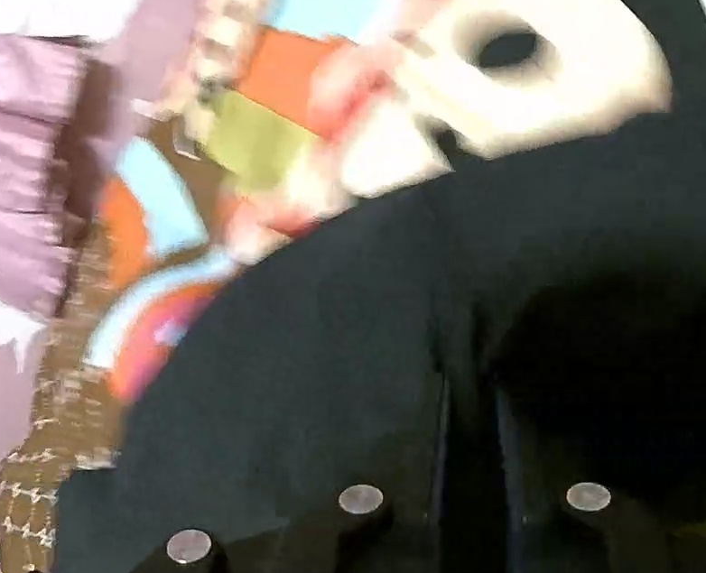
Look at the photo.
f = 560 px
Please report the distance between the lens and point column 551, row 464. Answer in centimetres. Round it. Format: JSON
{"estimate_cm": 9}
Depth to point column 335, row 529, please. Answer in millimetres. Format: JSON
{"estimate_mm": 77}
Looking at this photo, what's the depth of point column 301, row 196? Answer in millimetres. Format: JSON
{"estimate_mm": 344}
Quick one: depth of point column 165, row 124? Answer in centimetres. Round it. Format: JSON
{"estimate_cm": 76}
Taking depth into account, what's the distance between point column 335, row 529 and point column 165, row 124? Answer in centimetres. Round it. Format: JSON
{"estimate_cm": 79}
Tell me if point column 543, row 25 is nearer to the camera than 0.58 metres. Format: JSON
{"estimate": true}
